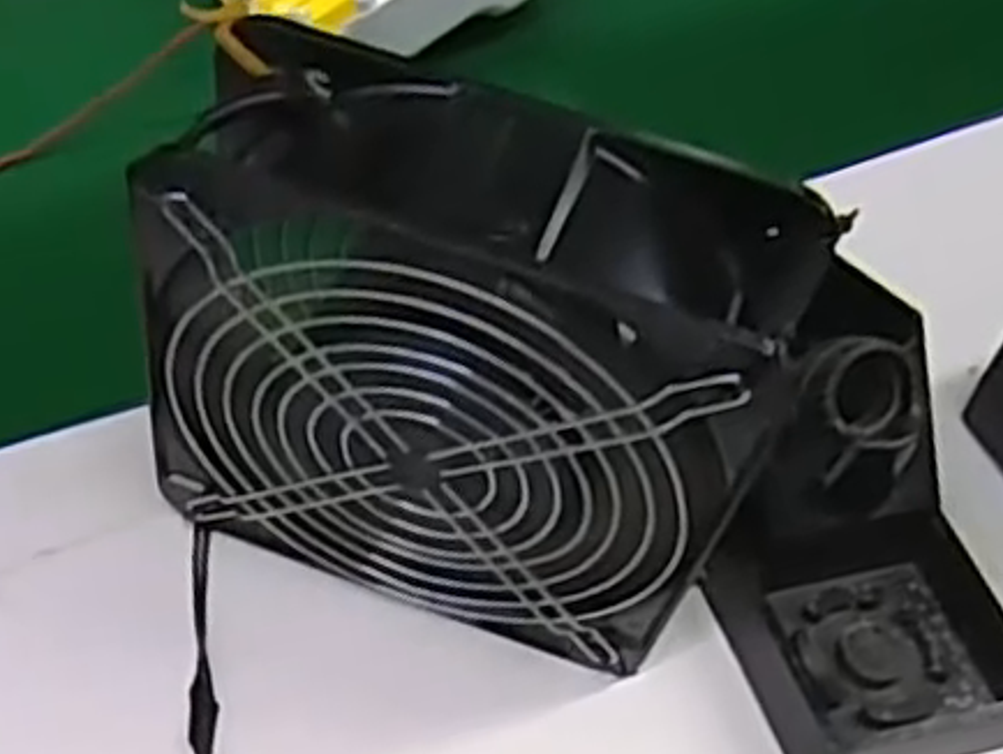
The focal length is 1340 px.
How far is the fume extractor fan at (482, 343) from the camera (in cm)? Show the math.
Edge pixels: (127, 188), (779, 426)
Physical span ≈ 18.3 cm
Span in pixels = √((779 − 127)² + (426 − 188)²) = 694 px
Depth = focal length × physical span ÷ span in pixels = 1340 × 18.3 ÷ 694 = 35.3 cm
